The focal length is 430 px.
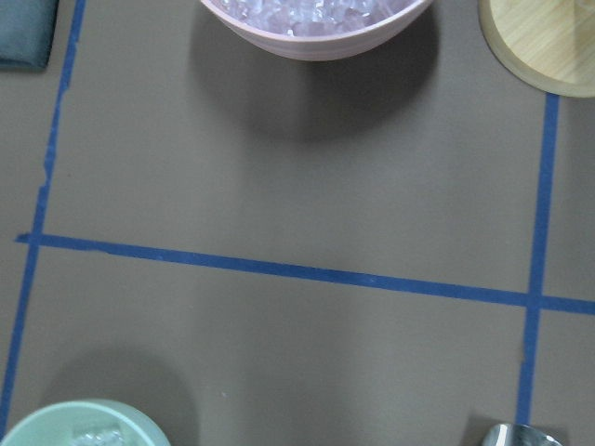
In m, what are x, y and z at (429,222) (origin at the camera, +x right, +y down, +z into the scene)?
(0.100, 0.001, 0.328)

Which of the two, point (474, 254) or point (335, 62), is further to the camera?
point (335, 62)

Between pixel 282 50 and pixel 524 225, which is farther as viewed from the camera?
pixel 524 225

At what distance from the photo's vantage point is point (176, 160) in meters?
0.36

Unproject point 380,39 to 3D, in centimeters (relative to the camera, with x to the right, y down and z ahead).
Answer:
(5.3, -11.8, 27.9)

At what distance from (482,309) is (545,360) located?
5.5 centimetres

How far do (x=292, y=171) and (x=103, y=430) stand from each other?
9.99 inches

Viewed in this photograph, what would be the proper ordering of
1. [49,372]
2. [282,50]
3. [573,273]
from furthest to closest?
[49,372], [573,273], [282,50]

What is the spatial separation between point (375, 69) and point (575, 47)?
0.15 m

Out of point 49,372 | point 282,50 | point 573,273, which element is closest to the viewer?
point 282,50

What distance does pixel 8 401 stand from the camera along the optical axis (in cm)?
35.3

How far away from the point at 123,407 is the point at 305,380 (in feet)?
0.46

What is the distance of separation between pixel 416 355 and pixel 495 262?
9.0cm

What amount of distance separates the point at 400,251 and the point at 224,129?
172 mm

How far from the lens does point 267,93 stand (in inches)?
13.88

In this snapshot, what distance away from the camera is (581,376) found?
1.003 feet

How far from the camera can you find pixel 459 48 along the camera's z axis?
1.110 feet

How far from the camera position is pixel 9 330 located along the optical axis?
1.177 feet

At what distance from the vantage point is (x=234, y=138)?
352 millimetres

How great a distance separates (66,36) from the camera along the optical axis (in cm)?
37.9

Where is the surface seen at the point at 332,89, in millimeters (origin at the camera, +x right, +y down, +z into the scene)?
(27, -106, 347)

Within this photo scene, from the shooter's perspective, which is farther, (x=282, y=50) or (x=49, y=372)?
(x=49, y=372)

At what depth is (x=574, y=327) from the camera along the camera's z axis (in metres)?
0.31
